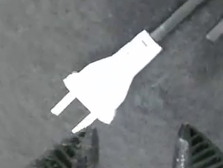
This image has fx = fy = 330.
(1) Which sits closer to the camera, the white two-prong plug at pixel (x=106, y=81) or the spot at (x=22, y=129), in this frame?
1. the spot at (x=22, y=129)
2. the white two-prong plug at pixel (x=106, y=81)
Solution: 2. the white two-prong plug at pixel (x=106, y=81)
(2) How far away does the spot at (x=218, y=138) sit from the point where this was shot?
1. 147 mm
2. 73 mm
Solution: 1. 147 mm
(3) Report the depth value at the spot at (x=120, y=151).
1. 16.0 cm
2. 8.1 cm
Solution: 1. 16.0 cm
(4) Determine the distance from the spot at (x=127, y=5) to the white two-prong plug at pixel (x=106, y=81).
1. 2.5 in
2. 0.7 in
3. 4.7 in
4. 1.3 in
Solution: 4. 1.3 in
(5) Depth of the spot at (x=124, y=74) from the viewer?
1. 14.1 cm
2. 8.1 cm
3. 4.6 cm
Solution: 1. 14.1 cm
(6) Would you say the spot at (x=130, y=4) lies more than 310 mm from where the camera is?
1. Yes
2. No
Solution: 2. No
